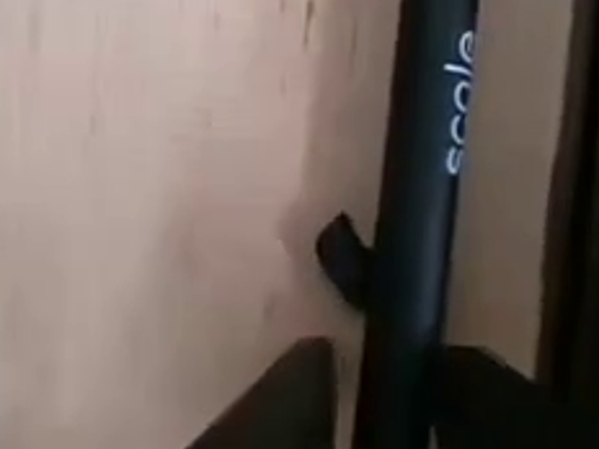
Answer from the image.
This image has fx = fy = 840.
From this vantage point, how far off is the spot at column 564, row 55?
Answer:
Somewhere near 8.3cm.
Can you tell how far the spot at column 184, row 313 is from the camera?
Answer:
Roughly 8.5cm.
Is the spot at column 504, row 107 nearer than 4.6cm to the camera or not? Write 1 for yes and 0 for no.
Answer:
0
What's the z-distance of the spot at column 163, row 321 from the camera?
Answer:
Looks like 8.5cm.
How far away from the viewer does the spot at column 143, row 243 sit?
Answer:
Looks like 8.4cm.
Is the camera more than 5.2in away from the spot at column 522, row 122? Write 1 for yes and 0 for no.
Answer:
0
